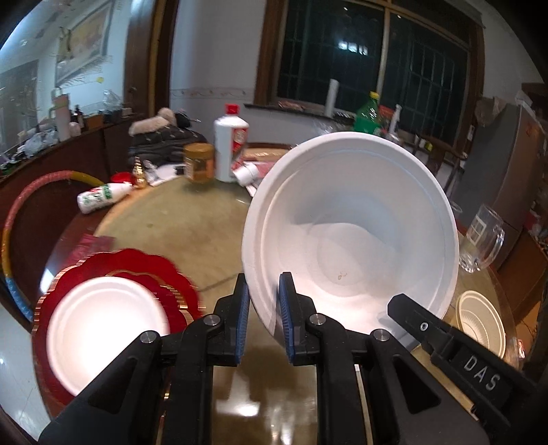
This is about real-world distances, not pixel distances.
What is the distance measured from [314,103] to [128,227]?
163.2 cm

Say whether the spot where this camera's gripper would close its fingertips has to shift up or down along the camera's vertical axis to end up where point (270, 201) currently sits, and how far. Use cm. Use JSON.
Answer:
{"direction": "up", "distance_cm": 4.9}

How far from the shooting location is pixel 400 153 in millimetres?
118

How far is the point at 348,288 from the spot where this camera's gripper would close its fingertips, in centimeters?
7.2

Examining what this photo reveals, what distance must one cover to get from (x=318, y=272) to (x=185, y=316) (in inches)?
5.19

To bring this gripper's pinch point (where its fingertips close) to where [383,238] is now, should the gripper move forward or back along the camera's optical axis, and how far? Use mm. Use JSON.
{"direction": "forward", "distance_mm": 23}

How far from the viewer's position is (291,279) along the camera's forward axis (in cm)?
10.9

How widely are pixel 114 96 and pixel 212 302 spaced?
140.3 centimetres

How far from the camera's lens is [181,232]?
1.217 ft

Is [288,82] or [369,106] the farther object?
[288,82]

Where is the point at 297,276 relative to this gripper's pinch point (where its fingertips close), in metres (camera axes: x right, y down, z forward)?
(0.024, 0.002, 0.016)

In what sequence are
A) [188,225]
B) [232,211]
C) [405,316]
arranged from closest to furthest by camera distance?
1. [405,316]
2. [188,225]
3. [232,211]

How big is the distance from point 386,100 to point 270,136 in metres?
1.02

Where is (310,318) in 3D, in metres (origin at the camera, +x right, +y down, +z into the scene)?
(0.019, 0.038, 0.077)

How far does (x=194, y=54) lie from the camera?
1304mm

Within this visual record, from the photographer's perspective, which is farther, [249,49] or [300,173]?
[249,49]

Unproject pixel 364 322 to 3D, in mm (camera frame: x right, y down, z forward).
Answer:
(74, 72, 131)

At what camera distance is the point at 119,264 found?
208 mm

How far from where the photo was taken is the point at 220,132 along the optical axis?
43.6 cm

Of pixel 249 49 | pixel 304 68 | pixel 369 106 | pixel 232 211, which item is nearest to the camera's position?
pixel 232 211

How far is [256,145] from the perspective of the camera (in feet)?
2.90

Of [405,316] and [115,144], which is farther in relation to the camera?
[115,144]

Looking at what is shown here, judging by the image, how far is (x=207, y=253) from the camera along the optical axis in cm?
33.8

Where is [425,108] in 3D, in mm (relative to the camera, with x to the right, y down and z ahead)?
(1404, -1008, 1214)

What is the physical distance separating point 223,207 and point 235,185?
0.11 meters

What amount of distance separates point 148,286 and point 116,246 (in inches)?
6.91

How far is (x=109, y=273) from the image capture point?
199mm
